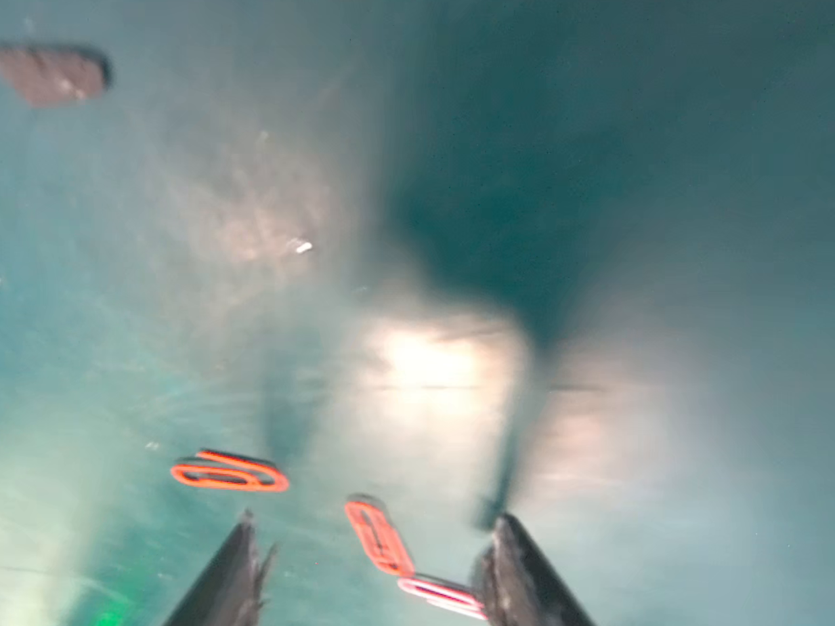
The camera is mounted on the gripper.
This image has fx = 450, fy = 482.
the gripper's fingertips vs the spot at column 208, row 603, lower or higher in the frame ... higher
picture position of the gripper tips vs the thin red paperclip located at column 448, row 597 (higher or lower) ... higher
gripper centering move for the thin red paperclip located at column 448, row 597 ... right by 2.0 centimeters, down by 4.3 centimeters
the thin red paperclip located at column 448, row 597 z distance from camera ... 12.5 centimeters
